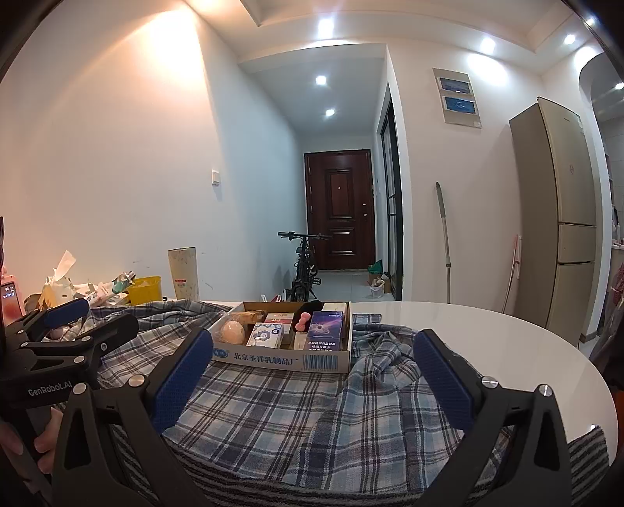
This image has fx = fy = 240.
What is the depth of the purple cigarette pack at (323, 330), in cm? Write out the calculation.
Actual span ~ 5.0 cm
Edges: (308, 329), (341, 333)
Span in the image = sqrt((341 - 308)**2 + (333 - 329)**2) = 33 px
Distance from the camera = focal length * actual span / span in the image = 240 * 5.0 / 33 = 36.4 cm
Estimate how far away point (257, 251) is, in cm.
214.2
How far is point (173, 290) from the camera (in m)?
1.05
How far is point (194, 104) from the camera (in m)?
1.08
